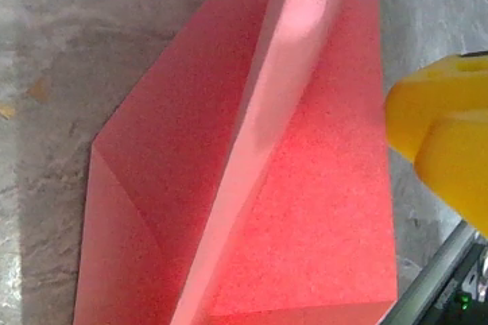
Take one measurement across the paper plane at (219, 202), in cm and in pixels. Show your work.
Physical size ~ 7.0 cm
Opposite edges: (86, 202), (391, 202)
Size in the image = 391 - 86 = 305 px
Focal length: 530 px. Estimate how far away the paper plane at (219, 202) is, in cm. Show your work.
Depth = focal length * physical size / size in the image = 530 * 7.0 / 305 = 12.2 cm
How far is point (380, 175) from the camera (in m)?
0.126
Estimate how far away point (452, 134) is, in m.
0.111
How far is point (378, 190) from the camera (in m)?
0.126
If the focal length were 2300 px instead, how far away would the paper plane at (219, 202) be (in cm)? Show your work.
Depth = focal length * physical size / size in the image = 2300 * 7.0 / 305 = 52.8 cm
